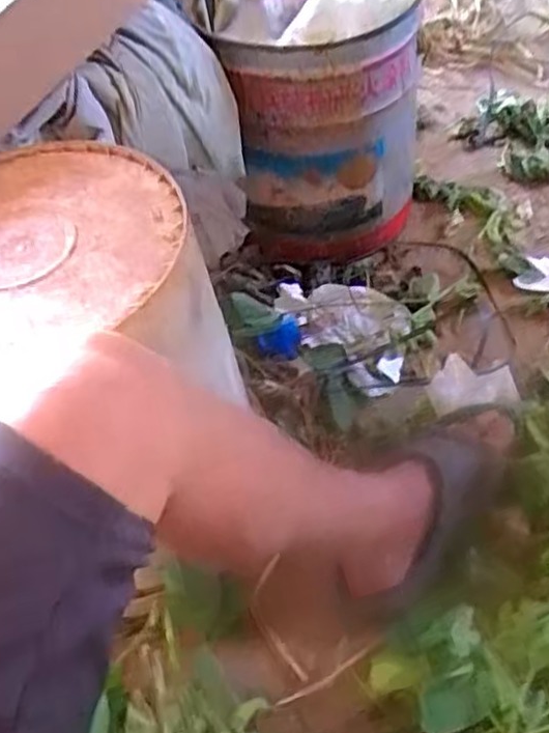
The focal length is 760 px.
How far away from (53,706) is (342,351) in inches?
22.55

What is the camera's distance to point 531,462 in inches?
30.70

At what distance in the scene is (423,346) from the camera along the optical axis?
968mm

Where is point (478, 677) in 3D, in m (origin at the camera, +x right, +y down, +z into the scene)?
(0.134, 0.205, 0.495)

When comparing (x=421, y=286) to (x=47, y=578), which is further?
(x=421, y=286)

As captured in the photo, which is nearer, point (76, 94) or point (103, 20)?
point (76, 94)

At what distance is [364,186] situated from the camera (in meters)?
1.000

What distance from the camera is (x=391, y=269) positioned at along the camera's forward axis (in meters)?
1.076

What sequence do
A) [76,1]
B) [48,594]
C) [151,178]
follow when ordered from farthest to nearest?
[76,1] > [151,178] > [48,594]

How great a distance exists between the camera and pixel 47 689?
0.375m

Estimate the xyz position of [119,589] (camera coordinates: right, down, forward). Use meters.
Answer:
(-0.087, 0.125, 0.420)

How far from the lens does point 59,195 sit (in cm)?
64.1

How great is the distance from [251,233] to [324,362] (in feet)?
0.867

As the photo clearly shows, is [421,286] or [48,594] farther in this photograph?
[421,286]

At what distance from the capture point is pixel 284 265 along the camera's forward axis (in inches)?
40.97

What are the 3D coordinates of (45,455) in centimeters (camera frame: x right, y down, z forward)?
(-11.4, 4.4, 37.3)

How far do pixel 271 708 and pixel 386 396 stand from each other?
373 millimetres

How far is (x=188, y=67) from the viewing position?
82.6 cm

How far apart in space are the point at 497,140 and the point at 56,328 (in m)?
0.942

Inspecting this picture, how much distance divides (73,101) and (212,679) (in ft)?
1.896

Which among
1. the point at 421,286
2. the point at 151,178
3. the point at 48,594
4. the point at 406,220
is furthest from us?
the point at 406,220

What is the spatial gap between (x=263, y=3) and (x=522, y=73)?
55.3 centimetres

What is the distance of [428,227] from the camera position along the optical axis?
1.124 meters
